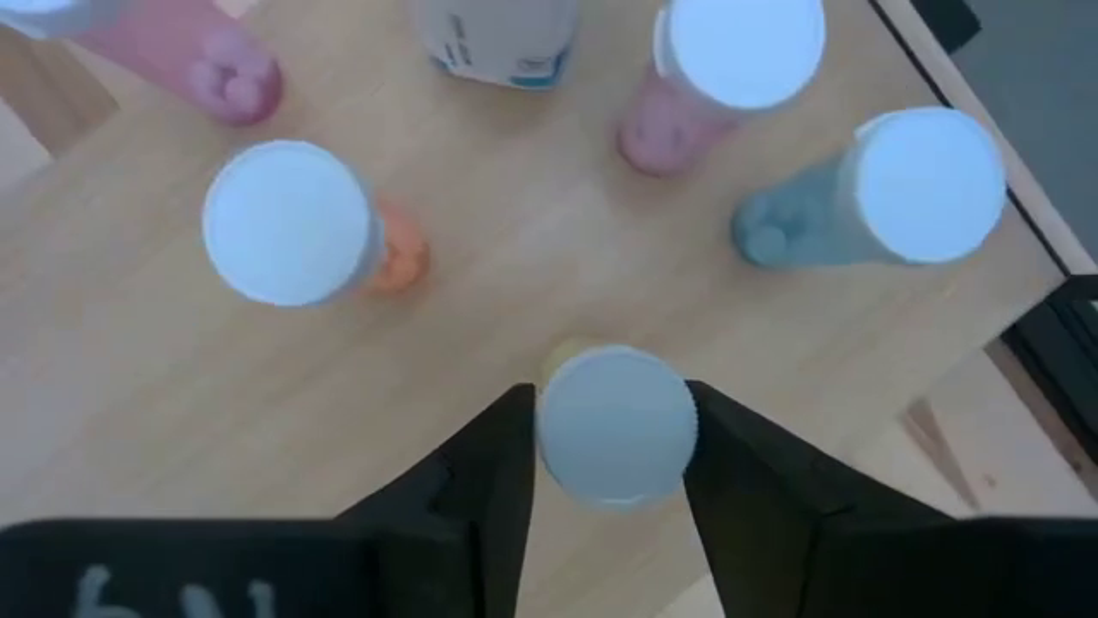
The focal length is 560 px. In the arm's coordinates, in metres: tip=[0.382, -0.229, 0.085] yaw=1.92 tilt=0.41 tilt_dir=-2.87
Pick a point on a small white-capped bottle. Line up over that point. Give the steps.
Small white-capped bottle: at (616, 423)
Spot straight below the gripper: (611, 405)
Offset right in the image ≈ -0.001 m
Offset up in the image ≈ -0.001 m
Image right, in the arm's axes = (cos(yaw), sin(yaw)) = (cos(1.92), sin(1.92)) = (-0.342, 0.940)
Image up, in the arm's axes = (-sin(yaw), cos(yaw)) = (-0.940, -0.342)
Move = offset right × image right + offset up × image up = -0.001 × (-0.342, 0.940) + (-0.001) × (-0.940, -0.342) = (0.001, -0.001) m
New position = tip + move = (0.382, -0.229) + (0.001, -0.001) = (0.383, -0.230) m
Length of the move = √(0.001² + (-0.001)²) = 0.001 m
Lined up already (within 0.02 m)? 0.001 < 0.02, so yes
